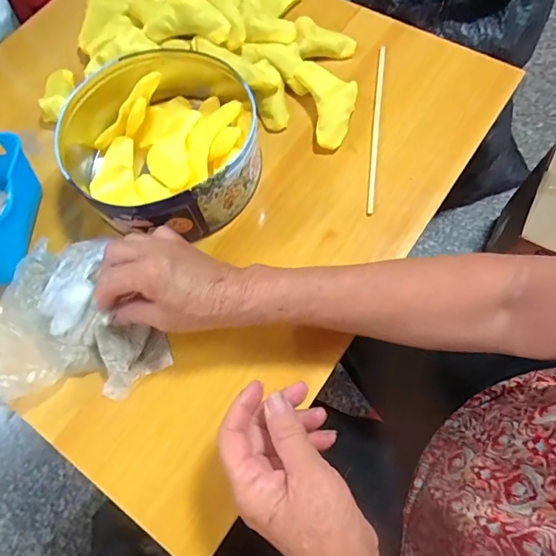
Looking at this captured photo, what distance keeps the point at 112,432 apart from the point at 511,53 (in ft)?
2.25

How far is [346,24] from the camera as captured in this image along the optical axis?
57.6cm

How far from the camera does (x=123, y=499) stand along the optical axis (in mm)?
357

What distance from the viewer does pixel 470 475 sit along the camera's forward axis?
33.1 centimetres

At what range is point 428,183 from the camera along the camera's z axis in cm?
46.6

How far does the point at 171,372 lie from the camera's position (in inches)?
15.72

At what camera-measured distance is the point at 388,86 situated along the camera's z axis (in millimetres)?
505

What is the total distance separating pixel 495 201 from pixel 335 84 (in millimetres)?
671

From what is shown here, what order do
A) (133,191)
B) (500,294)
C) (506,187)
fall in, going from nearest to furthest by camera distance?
(500,294)
(133,191)
(506,187)

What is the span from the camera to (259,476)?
0.26m

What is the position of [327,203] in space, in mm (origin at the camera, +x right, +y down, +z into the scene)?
(52, -78, 463)

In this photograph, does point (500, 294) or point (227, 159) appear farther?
point (227, 159)

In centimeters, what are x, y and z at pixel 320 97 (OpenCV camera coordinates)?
(4.7, -19.7, 48.4)

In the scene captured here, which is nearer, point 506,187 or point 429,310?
point 429,310

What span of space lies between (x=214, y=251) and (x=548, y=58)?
120.0cm

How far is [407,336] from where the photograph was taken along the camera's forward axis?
0.34m

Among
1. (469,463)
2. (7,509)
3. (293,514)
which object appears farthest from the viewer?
(7,509)

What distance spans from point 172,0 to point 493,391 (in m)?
0.53

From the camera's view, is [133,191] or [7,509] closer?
[133,191]

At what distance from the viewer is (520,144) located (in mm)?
1052

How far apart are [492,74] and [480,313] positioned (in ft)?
1.08

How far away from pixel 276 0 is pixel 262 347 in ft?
1.44

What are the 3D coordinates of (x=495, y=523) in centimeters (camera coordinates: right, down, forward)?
(13.3, 15.0, 26.9)
